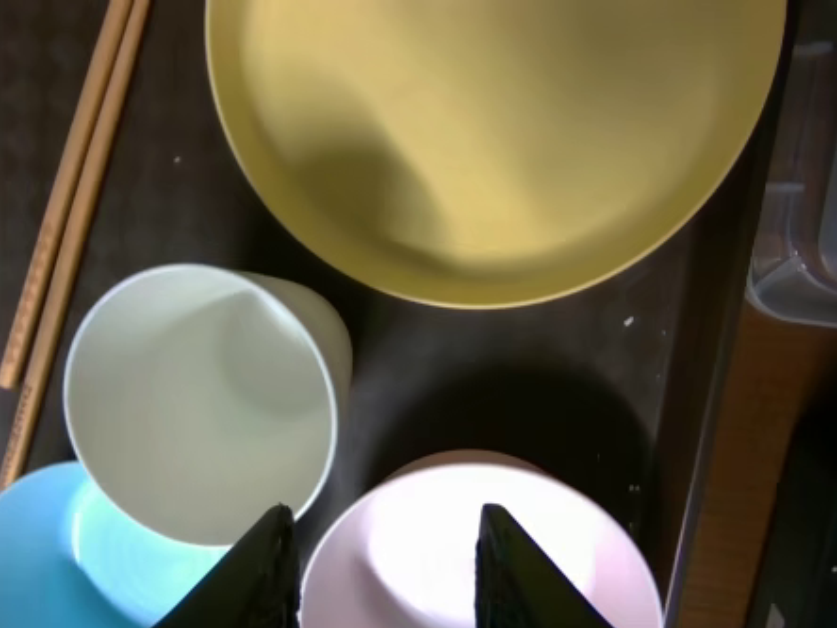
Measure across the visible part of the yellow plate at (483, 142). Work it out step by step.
Physical span ≈ 16.9 cm
Opposite edges: (236, 153), (738, 153)
Span in pixels = 738 - 236 = 502 px
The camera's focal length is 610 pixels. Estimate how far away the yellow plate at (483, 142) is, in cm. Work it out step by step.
Distance = focal length · physical span / span in pixels = 610 · 16.9 / 502 = 20.5 cm
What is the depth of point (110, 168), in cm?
23.9
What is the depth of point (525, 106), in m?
0.219
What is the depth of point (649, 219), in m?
0.208
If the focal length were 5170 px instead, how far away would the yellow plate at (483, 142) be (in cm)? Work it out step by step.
Distance = focal length · physical span / span in pixels = 5170 · 16.9 / 502 = 174.0 cm
